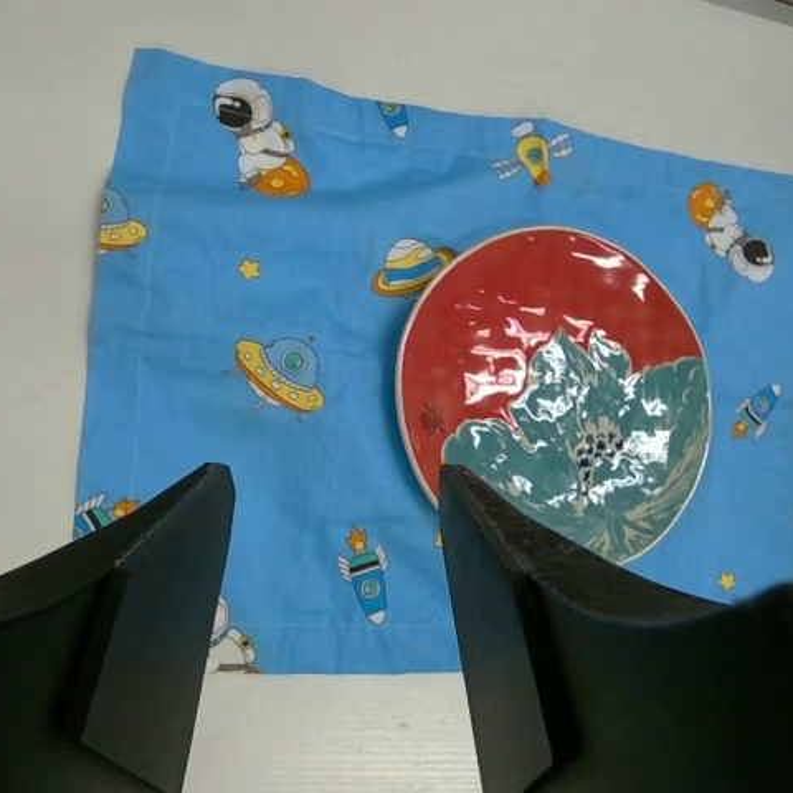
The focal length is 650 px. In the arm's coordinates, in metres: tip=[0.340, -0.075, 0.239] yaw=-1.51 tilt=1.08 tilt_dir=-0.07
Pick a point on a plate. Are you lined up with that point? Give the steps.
Plate: pixel (552, 370)
Where the gripper would land if it went straight down: (254, 502)
Offset right in the picture ≈ 0.185 m
Offset up in the picture ≈ 0.083 m
Picture right, in the arm's axes = (cos(yaw), sin(yaw)) = (cos(-1.51), sin(-1.51)) = (0.061, -0.998)
Picture up, in the arm's axes = (-sin(yaw), cos(yaw)) = (0.998, 0.061)
Move = offset right · picture right + offset up · picture up = 0.185 · (0.061, -0.998) + 0.083 · (0.998, 0.061) = (0.094, -0.180) m
Target = tip + move = (0.340, -0.075) + (0.094, -0.180) = (0.434, -0.255) m
Length of the move = √(0.094² + (-0.180)²) = 0.203 m
Lined up (within 0.02 m)? 0.203 ≥ 0.02, so no
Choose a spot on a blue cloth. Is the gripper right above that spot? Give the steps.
Blue cloth: pixel (265, 194)
Where the gripper would land if it went straight down: (254, 502)
Offset right in the picture ≈ 0.002 m
Offset up in the picture ≈ 0.183 m
Picture right, in the arm's axes = (cos(yaw), sin(yaw)) = (cos(-1.51), sin(-1.51)) = (0.061, -0.998)
Picture up, in the arm's axes = (-sin(yaw), cos(yaw)) = (0.998, 0.061)
Move = offset right · picture right + offset up · picture up = 0.002 · (0.061, -0.998) + 0.183 · (0.998, 0.061) = (0.183, 0.009) m
Target = tip + move = (0.340, -0.075) + (0.183, 0.009) = (0.523, -0.066) m
Length of the move = √(0.183² + 0.009²) = 0.183 m
Lined up (within 0.02 m)? 0.183 ≥ 0.02, so no
